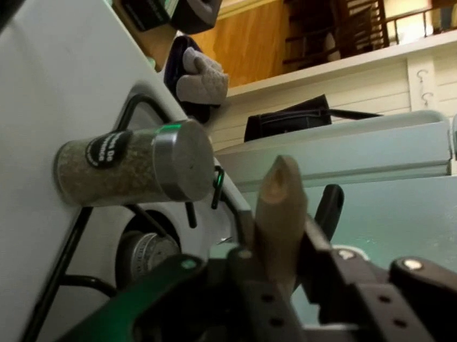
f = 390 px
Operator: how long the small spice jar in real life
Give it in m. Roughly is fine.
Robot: Approx. 0.10 metres
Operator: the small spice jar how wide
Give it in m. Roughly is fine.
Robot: Approx. 0.04 metres
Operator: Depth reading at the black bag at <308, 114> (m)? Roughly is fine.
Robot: Approx. 1.49 metres
